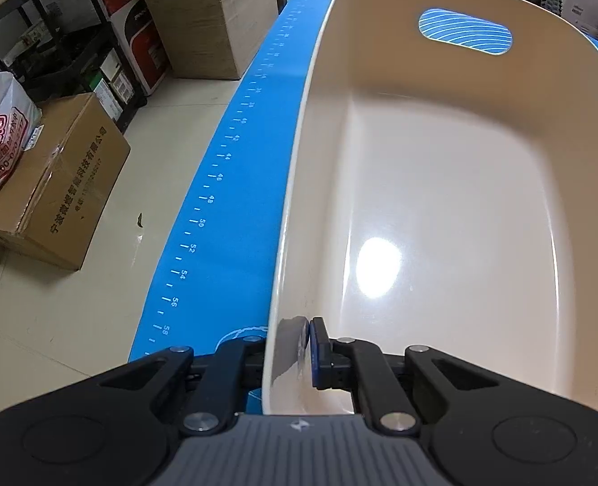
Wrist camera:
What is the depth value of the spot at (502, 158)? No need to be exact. 24 cm
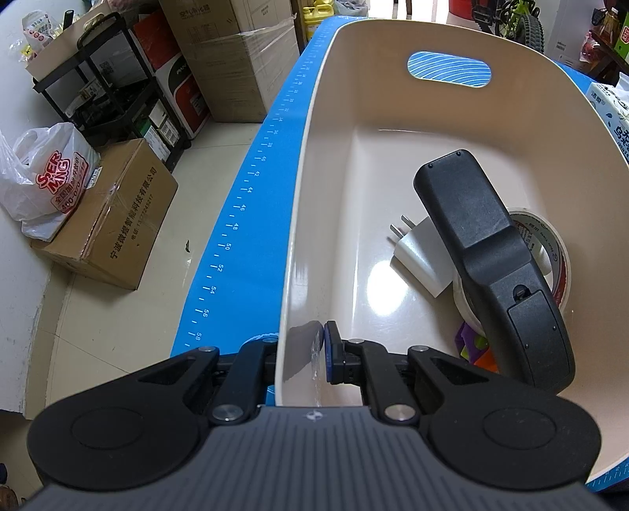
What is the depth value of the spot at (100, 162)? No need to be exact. 69 cm
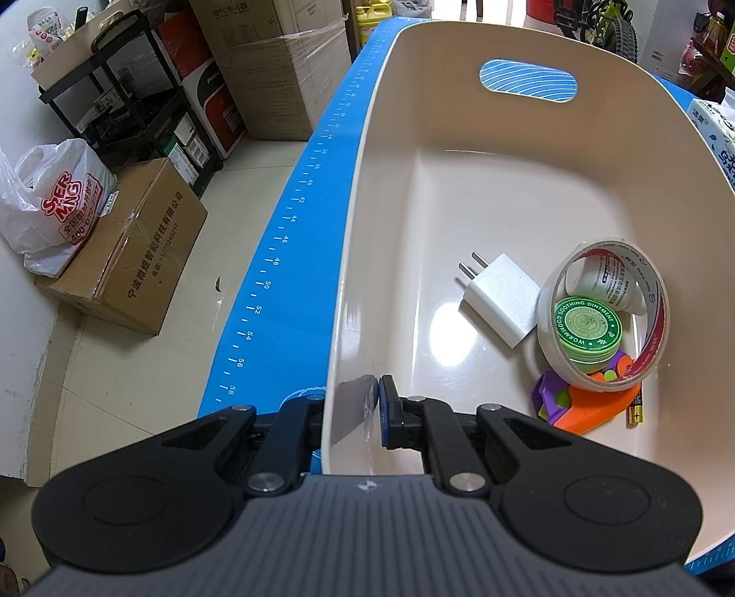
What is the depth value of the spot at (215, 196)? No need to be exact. 92 cm
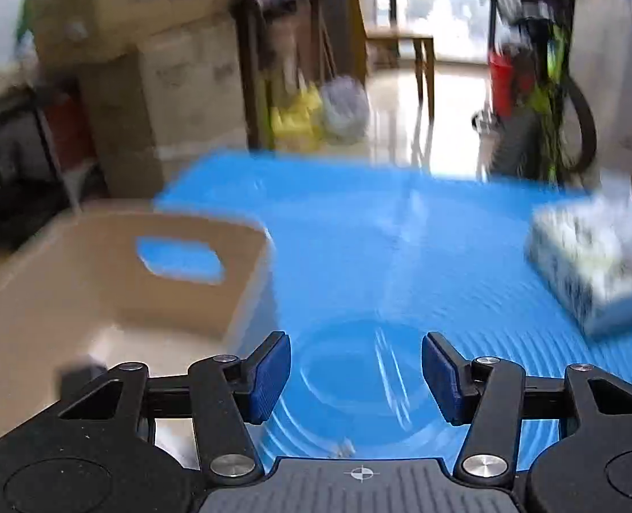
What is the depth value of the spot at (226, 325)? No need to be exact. 34 cm
